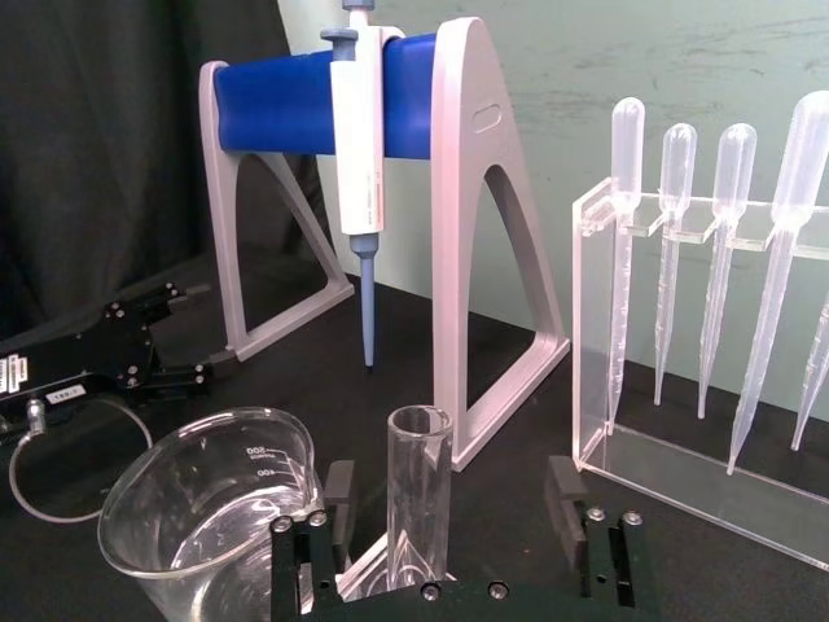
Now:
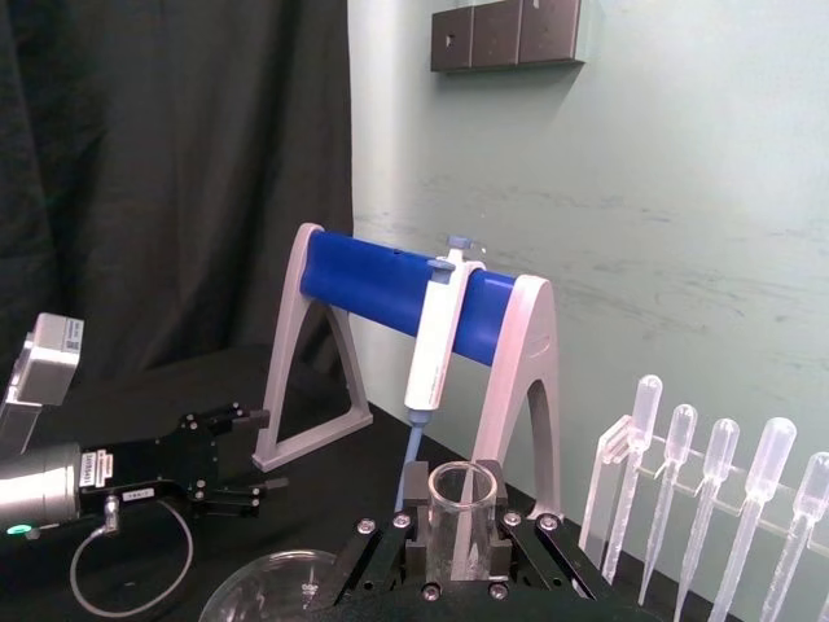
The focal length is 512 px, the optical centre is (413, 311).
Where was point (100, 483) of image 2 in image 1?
[14, 388]
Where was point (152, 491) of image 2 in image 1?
[81, 389]
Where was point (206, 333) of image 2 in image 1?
[170, 241]
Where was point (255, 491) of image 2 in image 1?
[198, 368]
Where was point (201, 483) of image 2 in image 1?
[133, 370]
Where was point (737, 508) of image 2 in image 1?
[762, 242]
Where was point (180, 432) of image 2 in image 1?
[104, 322]
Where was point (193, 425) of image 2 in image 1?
[119, 313]
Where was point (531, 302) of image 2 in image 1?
[460, 54]
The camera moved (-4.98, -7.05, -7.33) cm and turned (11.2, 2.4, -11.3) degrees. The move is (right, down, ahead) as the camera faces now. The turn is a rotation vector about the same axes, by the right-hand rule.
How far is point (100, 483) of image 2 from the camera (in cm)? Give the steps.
Match in image 1: (14, 388)
Lens distortion: small
Corrected for the turn = (14, 388) rotated by (-11.2, -2.4, 11.3) degrees = (-55, 409)
Disparity in x = -55 - 100 = -155 px
Pixels from centre = -55 - 413 = -468 px
Depth = (focal length · move right - pixels from centre · move ahead) / disparity = (512 · (-4.98) - (-468) · (-7.33)) / (-155) = (-2549.76 - 3430.44) / (-155) = -5980.2 / (-155) = 38.6 cm
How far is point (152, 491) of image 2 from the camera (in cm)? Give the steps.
Match in image 1: (81, 389)
Lens distortion: small
Corrected for the turn = (81, 389) rotated by (-11.2, -2.4, 11.3) degrees = (16, 424)
Disparity in x = 16 - 152 = -136 px
Pixels from centre = 16 - 413 = -397 px
Depth = (focal length · move right - pixels from centre · move ahead) / disparity = (512 · (-4.98) - (-397) · (-7.33)) / (-136) = (-2549.76 - 2910.01) / (-136) = -5459.77 / (-136) = 40.1 cm
